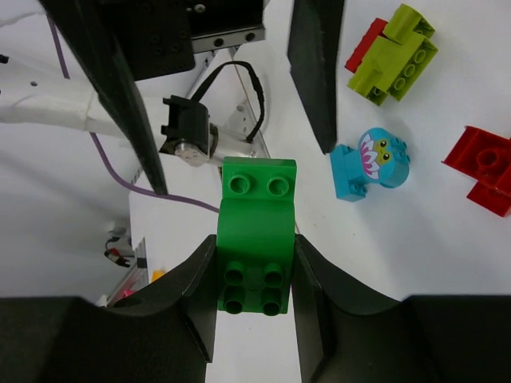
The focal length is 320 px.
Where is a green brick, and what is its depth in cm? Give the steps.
Position in the image: (256, 219)
Opposite edges: (252, 311), (259, 159)
Size in pixels = √((259 − 252)² + (311 − 159)²) = 152 px
Actual size ≈ 6.5 cm
Distance from the camera = focal length × actual size ÷ size in pixels = 320 × 6.5 ÷ 152 = 13.7 cm
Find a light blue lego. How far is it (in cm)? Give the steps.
Position in the image: (380, 161)
Opposite edges: (333, 175), (406, 150)
Size in pixels = √((406 − 333)² + (175 − 150)²) = 77 px
Actual size ≈ 8.2 cm
Distance from the camera = focal length × actual size ÷ size in pixels = 320 × 8.2 ÷ 77 = 34.1 cm
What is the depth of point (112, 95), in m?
0.137
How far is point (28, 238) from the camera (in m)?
1.158
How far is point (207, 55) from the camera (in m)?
0.763
